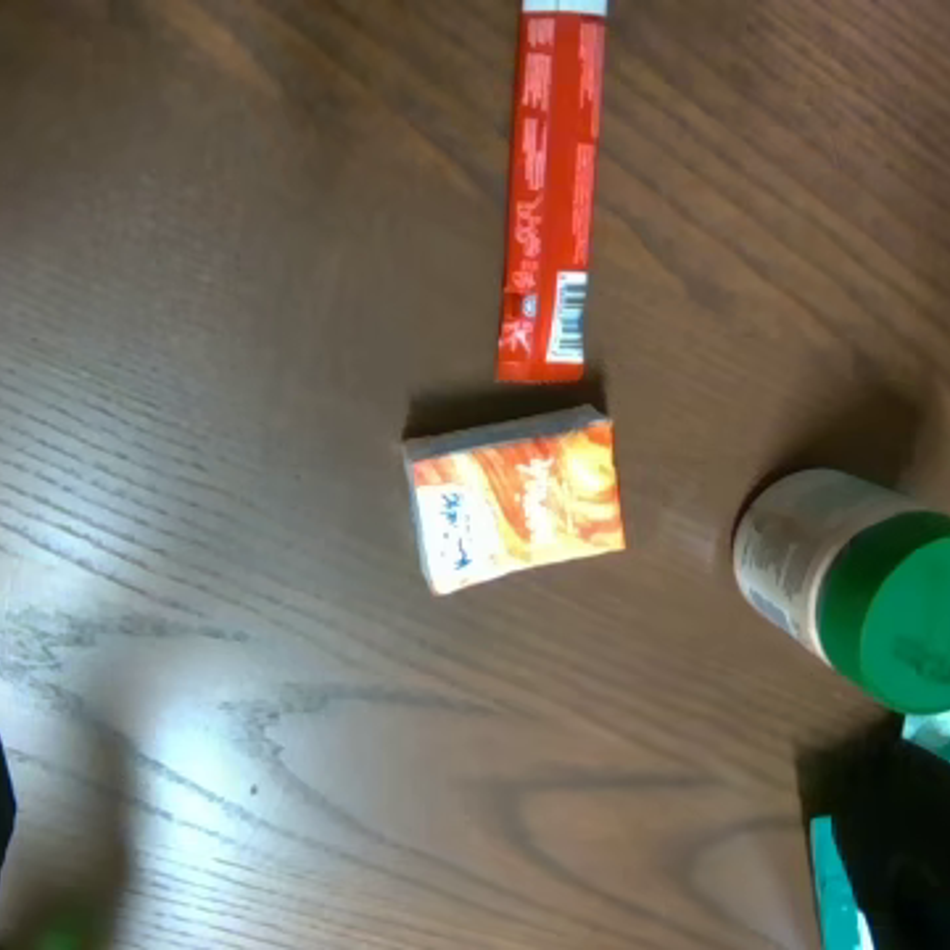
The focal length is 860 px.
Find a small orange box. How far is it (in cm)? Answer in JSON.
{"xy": [518, 486], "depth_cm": 29.7}
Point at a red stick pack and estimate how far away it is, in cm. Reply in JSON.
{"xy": [529, 317], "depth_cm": 30.4}
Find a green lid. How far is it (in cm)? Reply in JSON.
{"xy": [927, 595], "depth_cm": 27.8}
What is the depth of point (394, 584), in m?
0.333
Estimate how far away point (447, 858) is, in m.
0.372
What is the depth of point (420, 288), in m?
0.304
